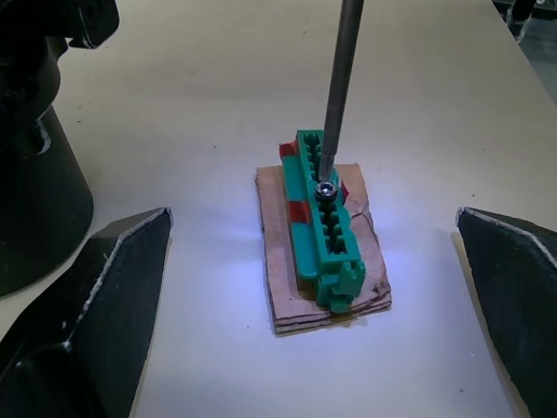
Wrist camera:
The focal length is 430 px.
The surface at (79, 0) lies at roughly 6.8 cm from the camera.
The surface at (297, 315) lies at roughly 9.1 cm from the camera.
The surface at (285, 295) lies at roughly 9.4 cm from the camera.
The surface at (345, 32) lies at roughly 6.6 cm from the camera.
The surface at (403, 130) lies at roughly 13.2 cm from the camera.
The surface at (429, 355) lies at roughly 8.7 cm from the camera.
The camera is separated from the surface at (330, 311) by 9.2 cm.
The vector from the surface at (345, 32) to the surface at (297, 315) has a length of 5.6 cm.
